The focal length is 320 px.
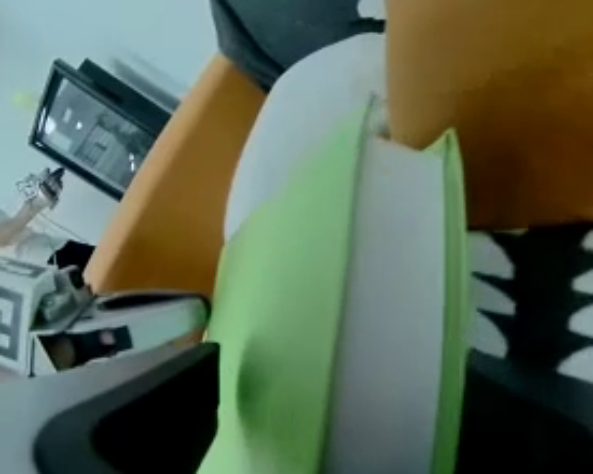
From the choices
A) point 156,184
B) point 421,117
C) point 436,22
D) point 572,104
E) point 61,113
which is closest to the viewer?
point 572,104

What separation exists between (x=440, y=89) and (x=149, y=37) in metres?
0.956

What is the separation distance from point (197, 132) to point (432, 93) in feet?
1.097

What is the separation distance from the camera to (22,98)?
40.79 inches

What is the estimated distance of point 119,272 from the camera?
0.370m

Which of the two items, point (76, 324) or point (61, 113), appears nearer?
point (76, 324)

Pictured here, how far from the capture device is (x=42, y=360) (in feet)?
0.627

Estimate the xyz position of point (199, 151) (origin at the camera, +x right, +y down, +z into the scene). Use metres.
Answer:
(-0.120, -0.102, 0.383)

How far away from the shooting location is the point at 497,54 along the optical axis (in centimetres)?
7.2

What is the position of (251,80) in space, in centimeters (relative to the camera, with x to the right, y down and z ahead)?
(-6.0, -19.9, 38.6)

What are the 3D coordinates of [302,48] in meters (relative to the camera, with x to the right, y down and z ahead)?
(0.005, -0.204, 0.317)

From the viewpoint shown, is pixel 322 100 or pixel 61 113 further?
pixel 61 113

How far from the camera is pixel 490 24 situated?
0.070 meters

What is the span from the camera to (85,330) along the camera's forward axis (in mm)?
210

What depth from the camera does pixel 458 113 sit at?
0.303 ft

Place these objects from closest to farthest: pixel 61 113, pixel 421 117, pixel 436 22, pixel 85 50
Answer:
pixel 436 22
pixel 421 117
pixel 61 113
pixel 85 50

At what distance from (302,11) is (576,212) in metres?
0.297

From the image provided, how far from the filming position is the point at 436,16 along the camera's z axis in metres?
0.086

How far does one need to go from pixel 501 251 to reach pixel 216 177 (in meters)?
0.351

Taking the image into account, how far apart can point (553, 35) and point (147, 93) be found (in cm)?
151.5

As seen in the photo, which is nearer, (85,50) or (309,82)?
(309,82)

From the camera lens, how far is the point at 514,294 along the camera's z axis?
0.098 meters

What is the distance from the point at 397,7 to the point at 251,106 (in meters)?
0.314
